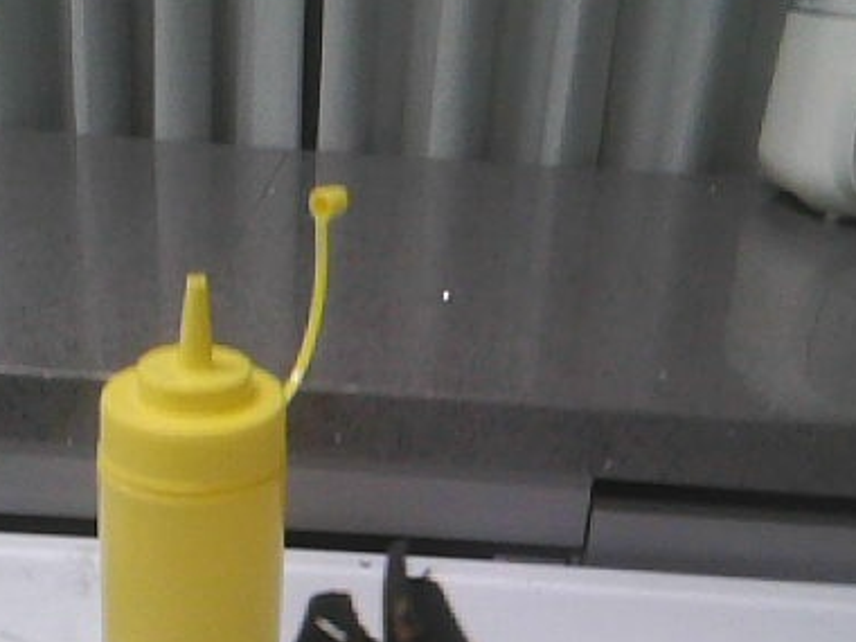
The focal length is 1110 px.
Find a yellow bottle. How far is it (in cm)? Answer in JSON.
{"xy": [192, 420], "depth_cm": 34.6}
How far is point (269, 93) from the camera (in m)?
1.109
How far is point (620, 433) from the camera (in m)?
0.550
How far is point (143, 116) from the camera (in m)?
1.153
